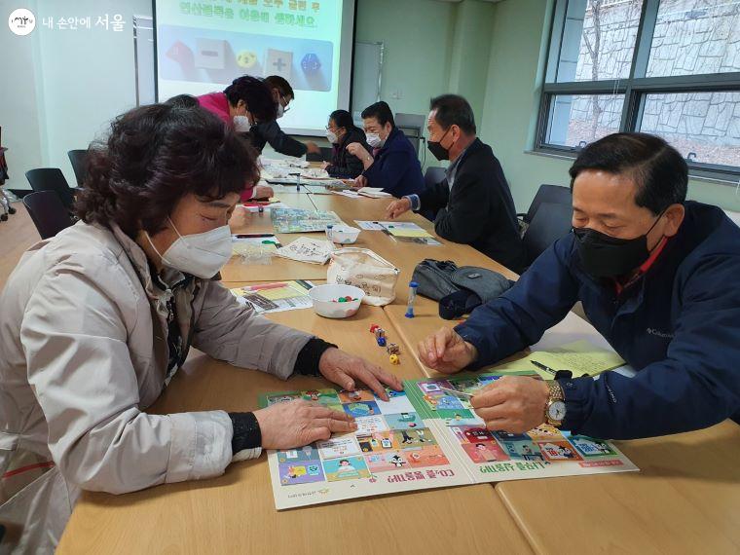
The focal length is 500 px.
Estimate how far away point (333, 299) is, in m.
1.522
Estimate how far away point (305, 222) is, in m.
2.690
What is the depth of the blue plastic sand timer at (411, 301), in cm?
157.6
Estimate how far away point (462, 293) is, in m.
1.675
